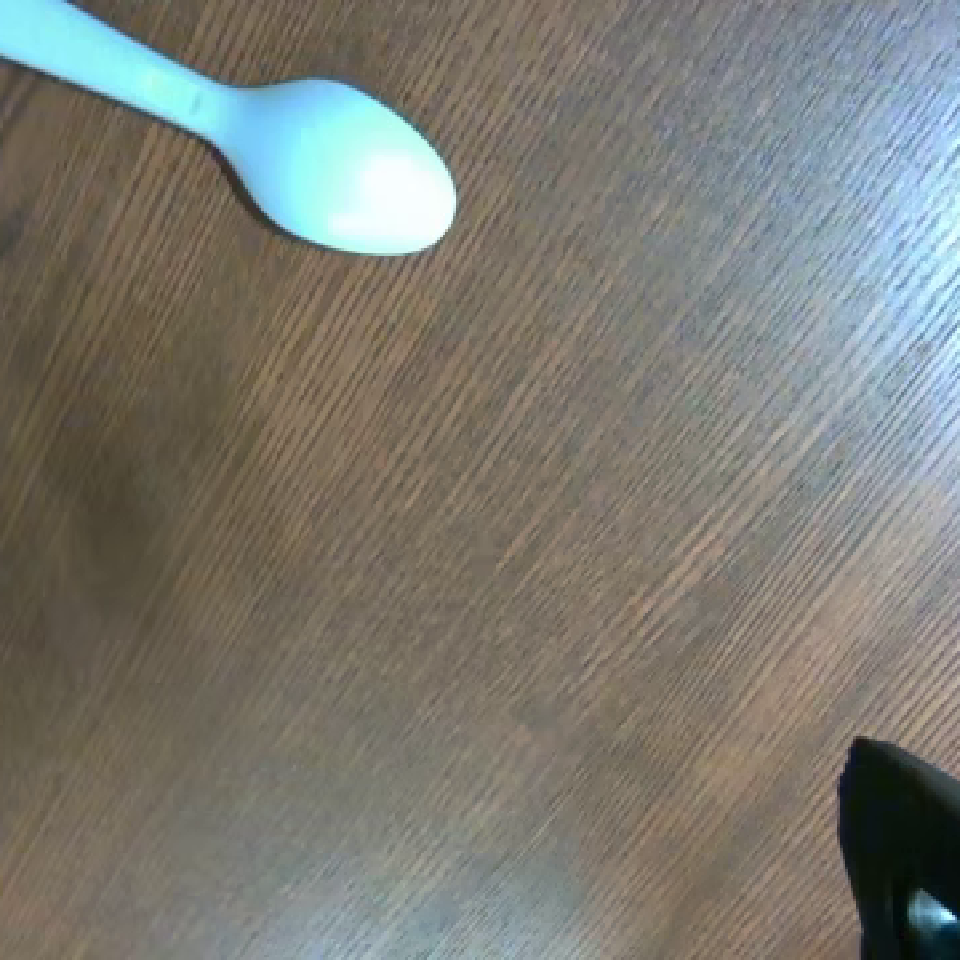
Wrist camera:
I need the white handle at [81, 38] lined up with the gripper without moving the gripper. Should I move it left or right, as it appears in the image? Right.
From the viewpoint of the camera, is the white spoon at [342, 172] to the right or left of the white handle at [81, 38]? Right.
